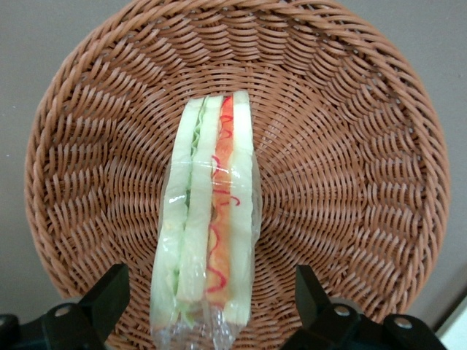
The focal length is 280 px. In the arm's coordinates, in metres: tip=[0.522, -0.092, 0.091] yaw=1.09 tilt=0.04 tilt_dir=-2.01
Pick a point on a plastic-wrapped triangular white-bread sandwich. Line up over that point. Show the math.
Plastic-wrapped triangular white-bread sandwich: pixel (208, 240)
Spot straight below the gripper: (214, 269)
Gap right in the image ≈ 0.000 m
Gap up in the image ≈ 0.026 m
Image right, in the arm's axes = (cos(yaw), sin(yaw)) = (cos(1.09), sin(1.09)) = (0.462, 0.887)
Image up, in the arm's axes = (-sin(yaw), cos(yaw)) = (-0.887, 0.462)
Move = gap right × image right + gap up × image up = 0.000 × (0.462, 0.887) + 0.026 × (-0.887, 0.462) = (-0.023, 0.012) m
Target = tip + move = (0.522, -0.092) + (-0.023, 0.012) = (0.499, -0.080) m
Length of the move = √((-0.023)² + 0.012²) = 0.026 m
Lined up already (within 0.02 m)? 0.026 ≥ 0.02, so no
